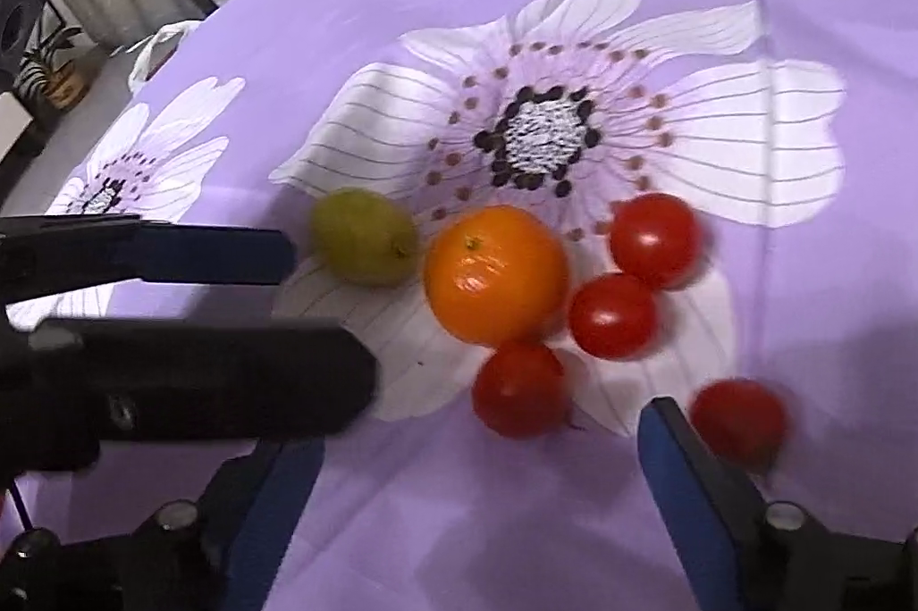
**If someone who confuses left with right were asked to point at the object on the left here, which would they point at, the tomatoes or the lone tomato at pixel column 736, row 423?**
the lone tomato

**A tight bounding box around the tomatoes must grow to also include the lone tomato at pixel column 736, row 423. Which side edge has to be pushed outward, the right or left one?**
right

